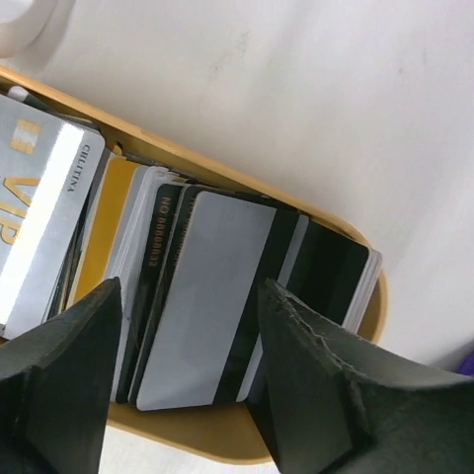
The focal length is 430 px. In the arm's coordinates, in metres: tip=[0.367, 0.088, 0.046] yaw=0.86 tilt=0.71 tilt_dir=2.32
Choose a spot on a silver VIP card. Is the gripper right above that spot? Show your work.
Silver VIP card: at (19, 157)
Going straight down, the gripper lands at: (186, 278)
Error right in the image ~ -0.057 m
Error up in the image ~ 0.045 m
Image right, in the arm's axes = (cos(yaw), sin(yaw)) = (cos(0.86), sin(0.86)) = (0.652, 0.758)
Image up, in the arm's axes = (-sin(yaw), cos(yaw)) = (-0.758, 0.652)
Move = error right * image right + error up * image up = -0.057 * (0.652, 0.758) + 0.045 * (-0.758, 0.652) = (-0.071, -0.014) m
Target = tip + move = (0.367, 0.088) + (-0.071, -0.014) = (0.296, 0.074) m
Length of the move = sqrt((-0.071)**2 + (-0.014)**2) = 0.072 m
Lined up (within 0.02 m)? 0.072 >= 0.02, so no
